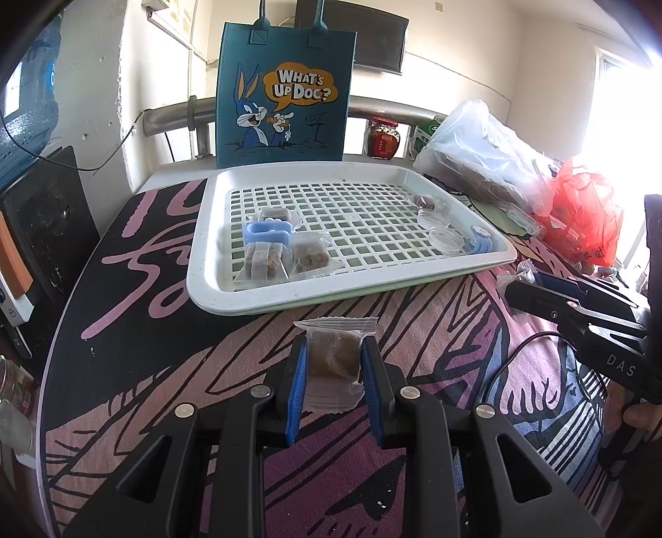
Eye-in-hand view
camera range to the blue clip at 267,231 (centimetres): 21
farther of the spot at pixel 429,248 and the snack packet at 334,359: spot at pixel 429,248
the spot at pixel 275,359 or the spot at pixel 538,253 farther away: spot at pixel 538,253
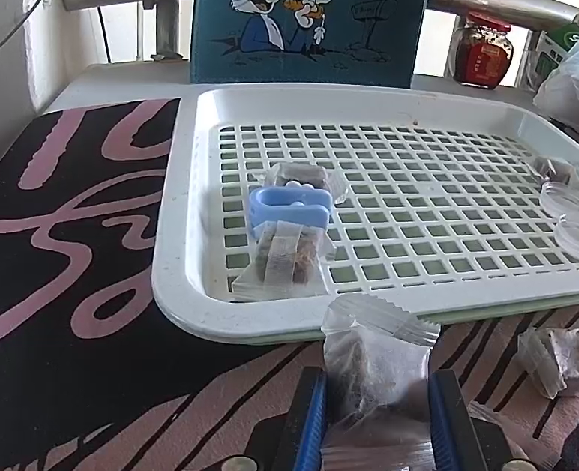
camera range to the white grid tray at 193,300 (centimetres): 16
farther of the brown block at 372,367 and the spot at pixel 250,187: spot at pixel 250,187
the spot at pixel 215,55 or the spot at pixel 490,268 farther away: spot at pixel 215,55
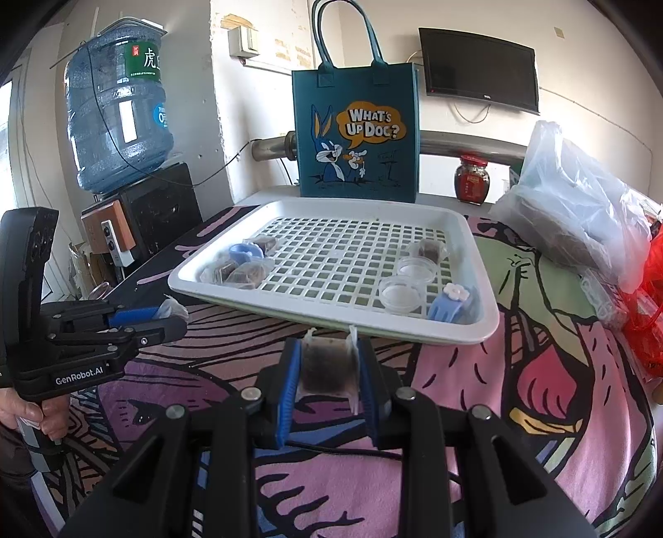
camera range to the red-lidded jar at 471,179 (centimetres): 44
farther of the spot at pixel 534,187 and the spot at pixel 383,115: spot at pixel 383,115
the spot at pixel 526,163 or the spot at pixel 459,306 farther away: spot at pixel 526,163
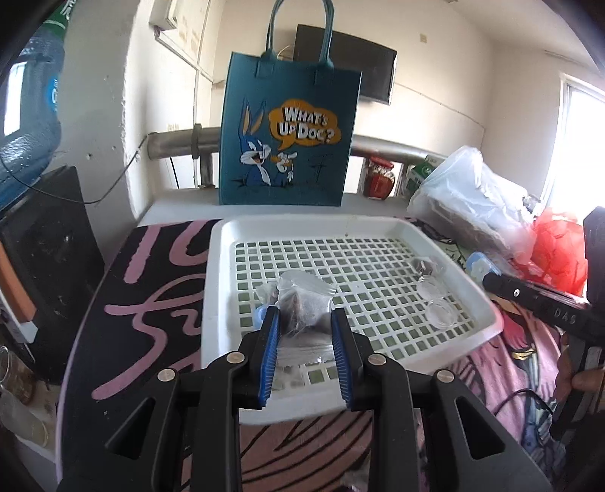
camera range to the blue cartoon tote bag at 287,133 (centimetres): 40
farther of the white perforated tray at 223,265 and the red jar at 380,178: red jar
the spot at pixel 273,237 or the spot at pixel 312,409 farther away: spot at pixel 273,237
